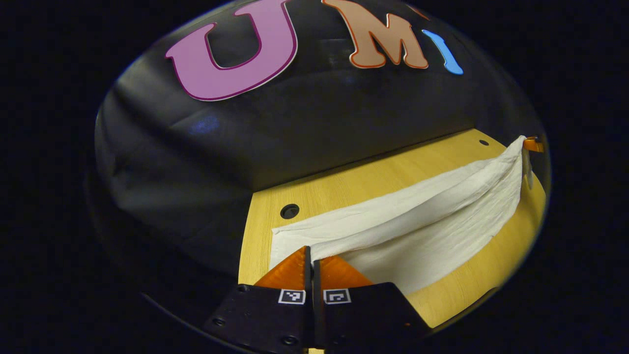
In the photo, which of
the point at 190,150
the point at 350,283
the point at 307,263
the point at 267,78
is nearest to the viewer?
the point at 350,283

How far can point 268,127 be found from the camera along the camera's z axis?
0.259 metres

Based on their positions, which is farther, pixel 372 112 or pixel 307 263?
pixel 372 112

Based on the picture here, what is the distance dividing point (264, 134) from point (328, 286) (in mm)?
276

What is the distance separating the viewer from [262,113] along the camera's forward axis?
23.9 cm

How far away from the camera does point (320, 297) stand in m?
0.062

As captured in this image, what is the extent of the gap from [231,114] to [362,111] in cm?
23.6

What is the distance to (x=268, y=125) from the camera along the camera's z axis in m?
0.256

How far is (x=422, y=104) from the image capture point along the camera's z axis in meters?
0.234

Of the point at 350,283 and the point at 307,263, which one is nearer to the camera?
the point at 350,283

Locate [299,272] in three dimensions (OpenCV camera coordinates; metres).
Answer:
(-0.010, 0.073, 0.093)

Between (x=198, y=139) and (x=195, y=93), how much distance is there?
0.359 ft

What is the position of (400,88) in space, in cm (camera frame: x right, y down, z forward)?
(16.1, -19.4, 21.2)

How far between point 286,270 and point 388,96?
322mm

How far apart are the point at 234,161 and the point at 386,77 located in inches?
13.84

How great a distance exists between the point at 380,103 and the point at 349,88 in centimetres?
6.9

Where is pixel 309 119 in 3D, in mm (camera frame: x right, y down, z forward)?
(-8, -121, 257)

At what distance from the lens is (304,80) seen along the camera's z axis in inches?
7.98

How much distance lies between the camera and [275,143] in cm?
28.6

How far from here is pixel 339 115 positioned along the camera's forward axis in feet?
0.839

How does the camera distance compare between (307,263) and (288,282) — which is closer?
(288,282)

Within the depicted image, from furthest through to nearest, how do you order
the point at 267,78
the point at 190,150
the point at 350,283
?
the point at 190,150, the point at 267,78, the point at 350,283

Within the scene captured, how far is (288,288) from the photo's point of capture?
71 mm
